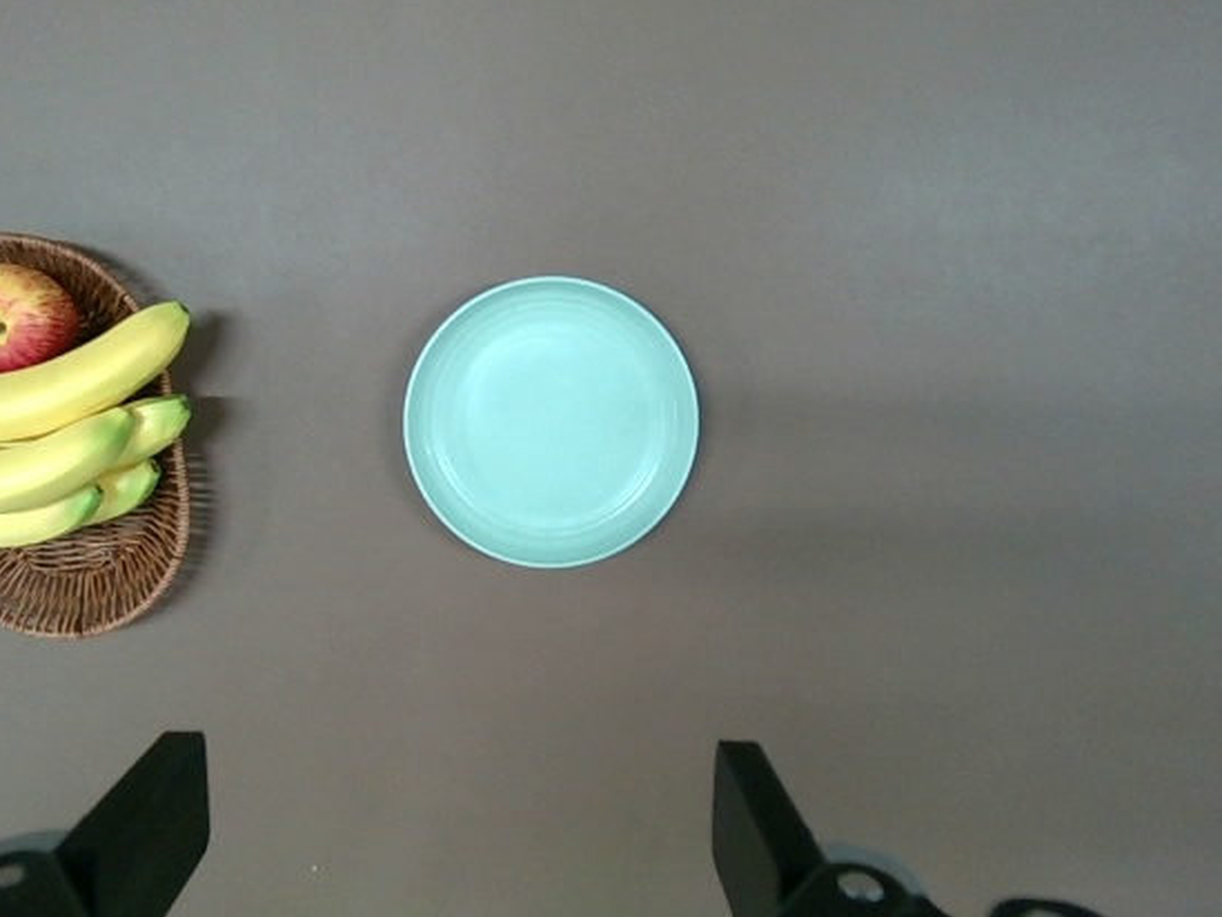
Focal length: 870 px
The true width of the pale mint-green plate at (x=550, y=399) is 199 millimeters.
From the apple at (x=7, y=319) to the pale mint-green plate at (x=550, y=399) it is 349 millimeters.
